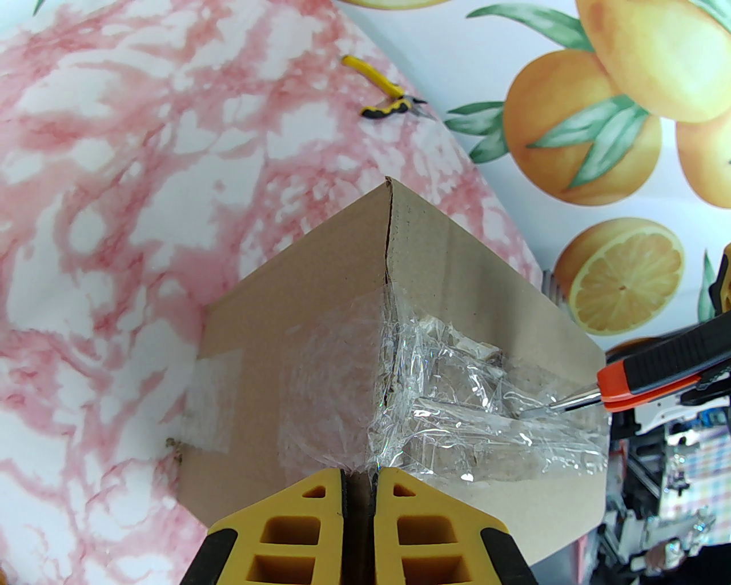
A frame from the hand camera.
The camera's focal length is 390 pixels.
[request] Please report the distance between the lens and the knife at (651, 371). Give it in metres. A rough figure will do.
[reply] 0.10
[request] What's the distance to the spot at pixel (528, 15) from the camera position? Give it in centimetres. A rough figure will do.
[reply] 39
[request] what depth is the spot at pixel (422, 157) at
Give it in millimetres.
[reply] 455
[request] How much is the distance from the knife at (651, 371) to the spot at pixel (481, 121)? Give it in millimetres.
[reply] 550
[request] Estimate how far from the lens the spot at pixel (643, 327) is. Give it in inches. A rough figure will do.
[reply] 25
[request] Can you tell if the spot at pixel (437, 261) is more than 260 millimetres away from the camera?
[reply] nope
